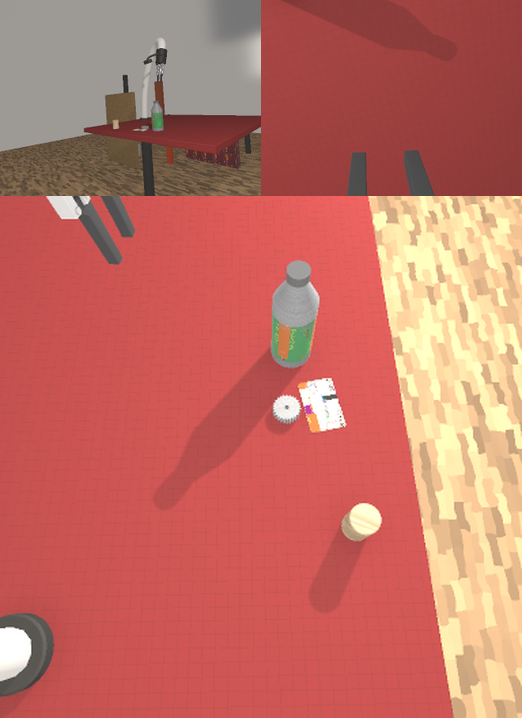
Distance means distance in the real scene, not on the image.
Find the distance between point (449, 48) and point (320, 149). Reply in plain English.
About 318 millimeters.
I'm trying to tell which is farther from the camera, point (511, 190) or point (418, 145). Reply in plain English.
It would be point (511, 190).
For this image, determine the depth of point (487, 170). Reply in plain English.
Around 537 millimeters.
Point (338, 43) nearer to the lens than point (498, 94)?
yep
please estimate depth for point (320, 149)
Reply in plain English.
The camera is 459 millimeters from point (320, 149).
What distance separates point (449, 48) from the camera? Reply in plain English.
The depth is 420 millimeters.
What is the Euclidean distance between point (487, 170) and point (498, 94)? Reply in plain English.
Roughly 182 millimeters.
